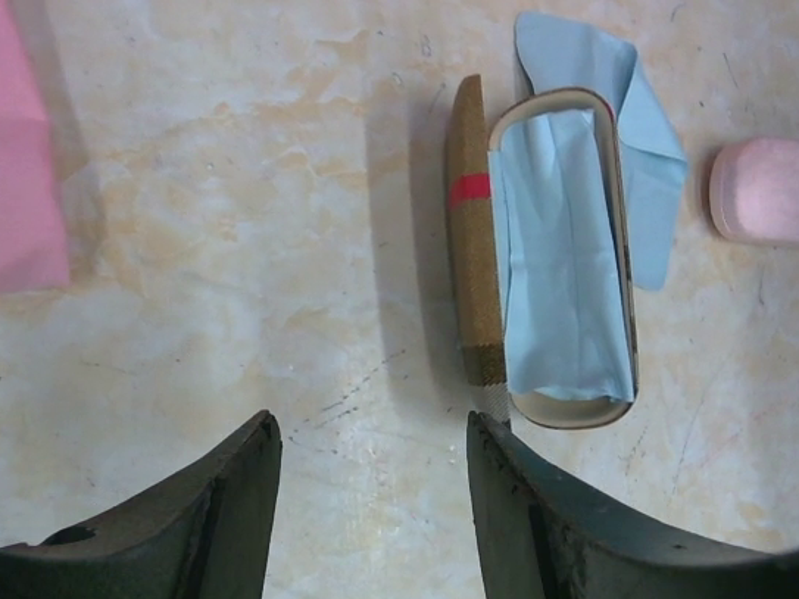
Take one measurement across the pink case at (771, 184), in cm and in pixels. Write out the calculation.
Actual size ≈ 6.2 cm
Endpoints: (771, 139), (771, 245)
Size in the image = 245 − 139 = 106 px
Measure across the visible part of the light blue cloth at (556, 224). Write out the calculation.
Actual size ≈ 13.3 cm
Endpoints: (547, 115), (572, 400)
Size in the image = √((572 − 547)² + (400 − 115)²) = 286 px
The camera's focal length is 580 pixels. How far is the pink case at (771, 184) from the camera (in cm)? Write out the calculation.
Depth = focal length × actual size / size in the image = 580 × 6.2 / 106 = 33.9 cm
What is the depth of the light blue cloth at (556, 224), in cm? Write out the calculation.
Depth = focal length × actual size / size in the image = 580 × 13.3 / 286 = 27.0 cm
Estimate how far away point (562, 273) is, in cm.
27.3
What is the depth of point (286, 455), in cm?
24.9
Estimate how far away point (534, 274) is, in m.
0.282
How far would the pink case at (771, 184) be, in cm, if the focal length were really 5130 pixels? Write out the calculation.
Depth = focal length × actual size / size in the image = 5130 × 6.2 / 106 = 300.1 cm
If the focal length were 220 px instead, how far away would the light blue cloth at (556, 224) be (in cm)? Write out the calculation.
Depth = focal length × actual size / size in the image = 220 × 13.3 / 286 = 10.2 cm
